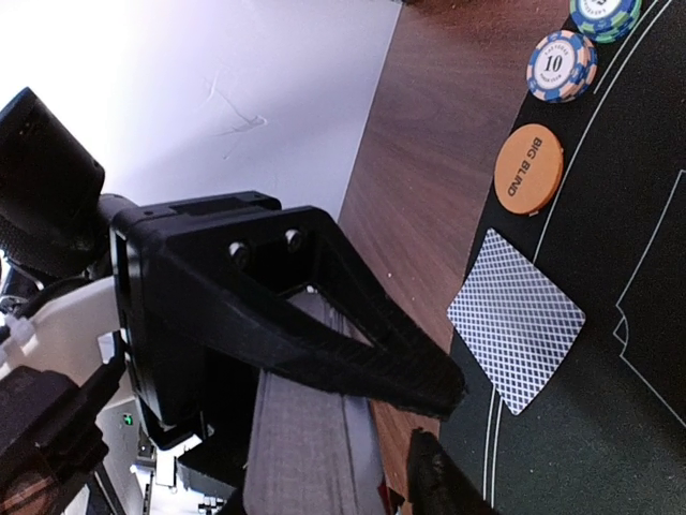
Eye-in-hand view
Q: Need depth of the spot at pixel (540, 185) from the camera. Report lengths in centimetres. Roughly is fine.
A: It's roughly 16cm from the lens.
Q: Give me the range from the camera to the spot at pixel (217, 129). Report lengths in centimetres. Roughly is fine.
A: Roughly 47cm from the viewpoint.
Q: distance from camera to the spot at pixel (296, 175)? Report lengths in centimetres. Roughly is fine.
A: 52cm.
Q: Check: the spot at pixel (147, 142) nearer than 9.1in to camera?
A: No.
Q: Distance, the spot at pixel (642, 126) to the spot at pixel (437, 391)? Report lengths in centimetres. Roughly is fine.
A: ~13cm
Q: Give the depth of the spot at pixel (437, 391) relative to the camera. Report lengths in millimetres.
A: I'd say 77mm.
